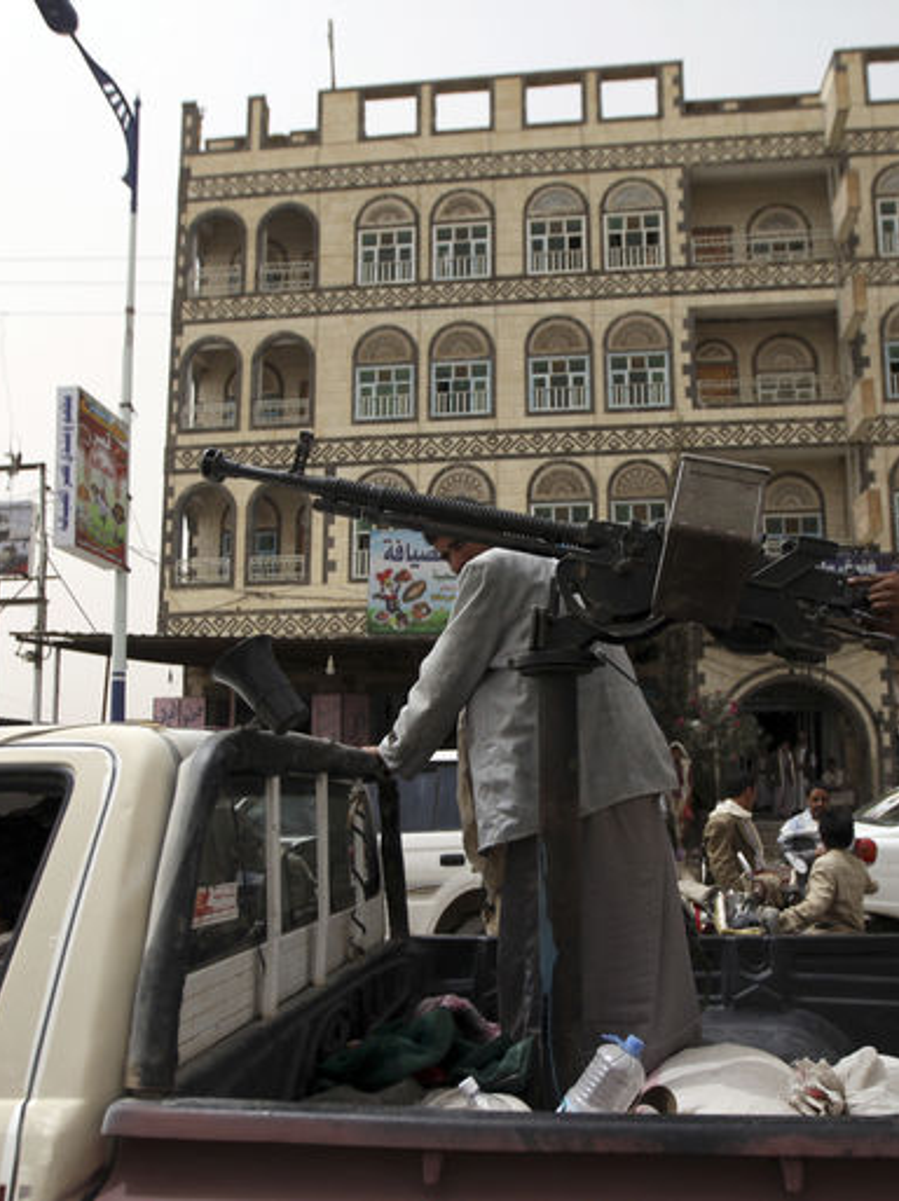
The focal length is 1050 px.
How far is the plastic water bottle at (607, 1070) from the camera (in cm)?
174.6
